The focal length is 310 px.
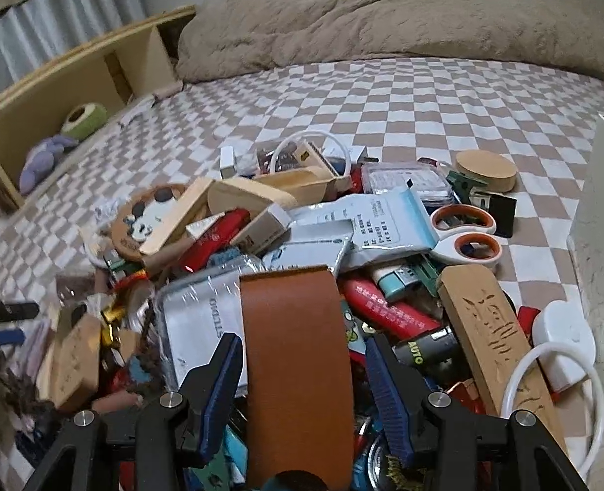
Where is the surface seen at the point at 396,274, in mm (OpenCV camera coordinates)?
(56, 17, 173)

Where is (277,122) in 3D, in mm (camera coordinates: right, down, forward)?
(-41, -206, 484)

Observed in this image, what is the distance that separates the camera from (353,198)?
0.713 ft

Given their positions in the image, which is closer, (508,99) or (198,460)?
(198,460)

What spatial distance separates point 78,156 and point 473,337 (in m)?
0.92

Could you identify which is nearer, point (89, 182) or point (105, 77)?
point (89, 182)

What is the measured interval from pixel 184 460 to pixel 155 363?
110 millimetres

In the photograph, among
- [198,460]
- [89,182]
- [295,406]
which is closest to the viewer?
[198,460]

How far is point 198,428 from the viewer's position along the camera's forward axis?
0.211 ft

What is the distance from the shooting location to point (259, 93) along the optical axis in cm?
64.0

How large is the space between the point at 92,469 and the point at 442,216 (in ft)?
0.82

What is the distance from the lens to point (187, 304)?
0.17m

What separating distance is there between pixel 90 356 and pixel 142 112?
2.754 feet

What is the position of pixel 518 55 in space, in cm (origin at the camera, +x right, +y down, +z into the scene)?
(55.1, -50.1, 52.7)

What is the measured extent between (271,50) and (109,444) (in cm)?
96.5

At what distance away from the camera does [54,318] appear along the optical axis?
8.96 inches

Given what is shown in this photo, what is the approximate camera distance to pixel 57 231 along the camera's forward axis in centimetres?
40.8

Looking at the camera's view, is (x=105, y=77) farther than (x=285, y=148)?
Yes

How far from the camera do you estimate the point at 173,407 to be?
6.8cm

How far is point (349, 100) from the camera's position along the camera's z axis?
48.5 centimetres

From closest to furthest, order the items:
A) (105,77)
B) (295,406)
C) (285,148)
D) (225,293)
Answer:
1. (295,406)
2. (225,293)
3. (285,148)
4. (105,77)

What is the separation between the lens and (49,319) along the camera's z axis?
226mm

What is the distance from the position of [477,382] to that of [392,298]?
69 mm
